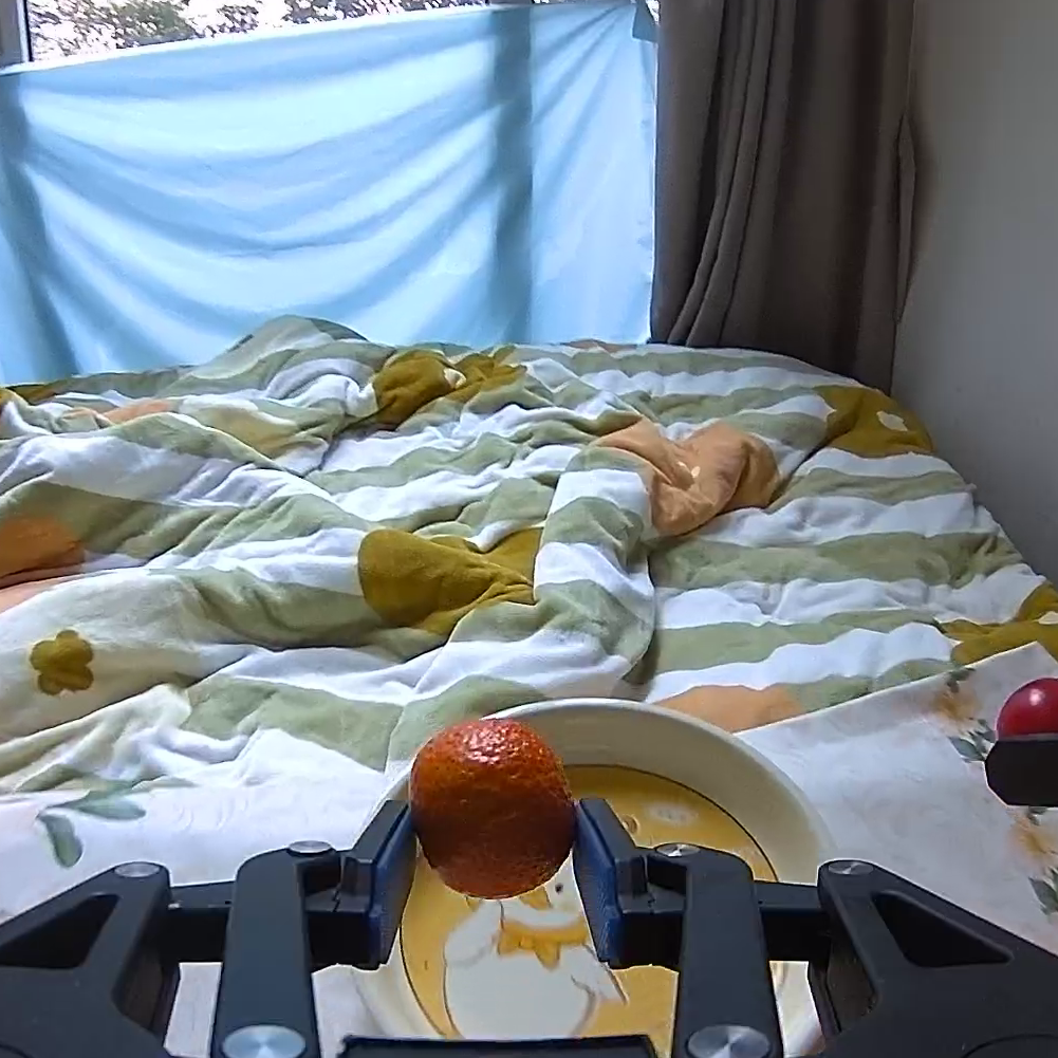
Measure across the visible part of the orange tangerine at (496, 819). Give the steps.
Actual span: about 3.3 cm
Edge pixels: (462, 723), (523, 893)
Span in pixels = sqrt((523 - 462)^2 + (893 - 723)^2) = 181 px
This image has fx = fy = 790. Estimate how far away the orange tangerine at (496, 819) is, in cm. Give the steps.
Depth = focal length * actual span / span in pixels = 790 * 3.3 / 181 = 14.4 cm
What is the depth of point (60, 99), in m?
0.977
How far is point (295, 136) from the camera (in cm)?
112.0
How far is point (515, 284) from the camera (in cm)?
135.2
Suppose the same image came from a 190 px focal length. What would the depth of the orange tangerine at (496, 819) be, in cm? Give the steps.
Depth = focal length * actual span / span in pixels = 190 * 3.3 / 181 = 3.5 cm
